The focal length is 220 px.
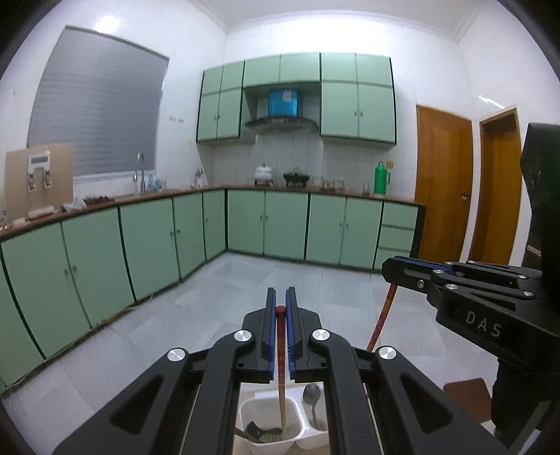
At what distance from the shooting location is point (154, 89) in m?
1.539

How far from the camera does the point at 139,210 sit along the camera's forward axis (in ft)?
4.076

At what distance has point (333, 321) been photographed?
1345 millimetres

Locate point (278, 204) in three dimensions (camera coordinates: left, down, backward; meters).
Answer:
(0.014, -0.347, -2.189)

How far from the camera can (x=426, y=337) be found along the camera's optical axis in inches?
42.69

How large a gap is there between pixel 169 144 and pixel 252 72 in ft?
4.213

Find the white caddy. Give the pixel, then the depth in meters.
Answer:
[270,420], 0.216 meters

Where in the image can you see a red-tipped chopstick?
(281, 345)

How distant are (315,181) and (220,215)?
1.094m

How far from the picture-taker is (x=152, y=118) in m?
1.656

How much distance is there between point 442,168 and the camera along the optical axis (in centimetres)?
198.3

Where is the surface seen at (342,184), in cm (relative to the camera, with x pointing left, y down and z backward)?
(-63.6, -54.1, -206.9)

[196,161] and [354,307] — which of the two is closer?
[354,307]

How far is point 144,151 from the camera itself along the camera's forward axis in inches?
66.45

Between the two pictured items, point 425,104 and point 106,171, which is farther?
point 425,104

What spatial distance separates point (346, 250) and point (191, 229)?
4.949 ft

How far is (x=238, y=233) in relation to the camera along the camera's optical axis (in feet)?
7.979

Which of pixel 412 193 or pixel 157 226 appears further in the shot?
pixel 412 193

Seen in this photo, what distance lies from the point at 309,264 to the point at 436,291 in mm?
2242
